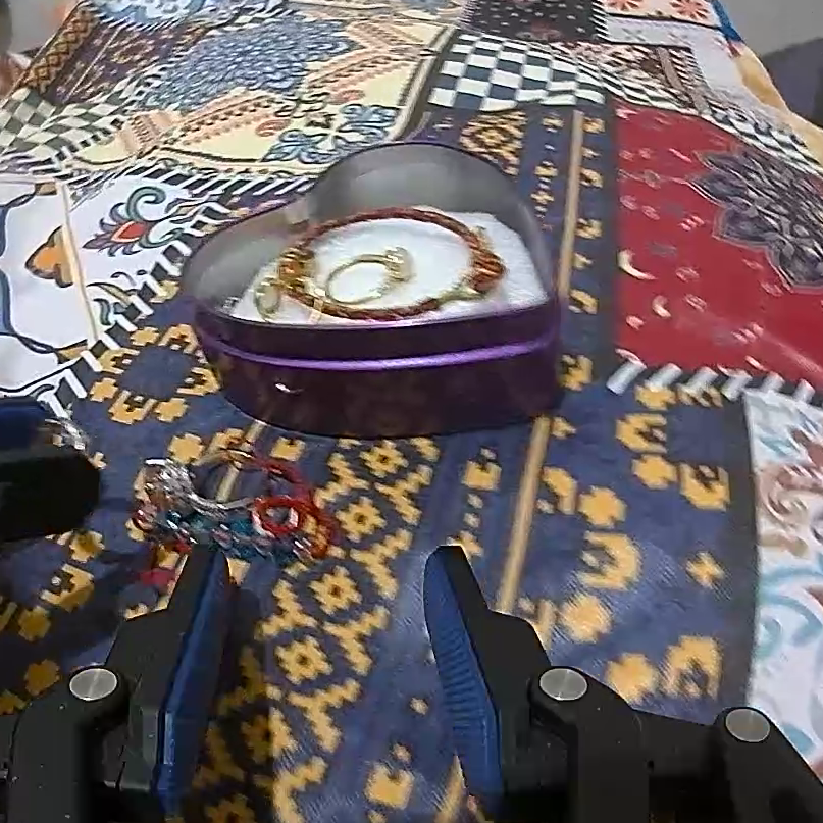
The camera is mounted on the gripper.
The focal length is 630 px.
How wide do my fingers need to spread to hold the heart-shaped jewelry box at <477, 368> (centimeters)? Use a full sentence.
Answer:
The estimated width of the heart-shaped jewelry box at <477, 368> is 9.0 cm.
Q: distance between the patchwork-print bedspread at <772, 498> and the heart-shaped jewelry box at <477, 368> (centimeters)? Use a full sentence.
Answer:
The real-world distance between the patchwork-print bedspread at <772, 498> and the heart-shaped jewelry box at <477, 368> is approximately 7.5 cm.
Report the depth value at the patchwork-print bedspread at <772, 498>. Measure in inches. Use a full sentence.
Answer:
The depth of the patchwork-print bedspread at <772, 498> is 4.4 in.
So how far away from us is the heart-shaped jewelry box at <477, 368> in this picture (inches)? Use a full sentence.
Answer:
The estimated depth of the heart-shaped jewelry box at <477, 368> from the camera is 5.4 in.
